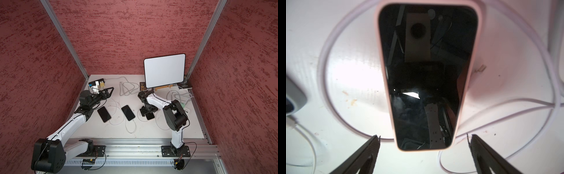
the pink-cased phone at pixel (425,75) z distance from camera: 8.7 cm
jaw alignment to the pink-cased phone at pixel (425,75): 0.2 cm to the right, 5.6 cm up
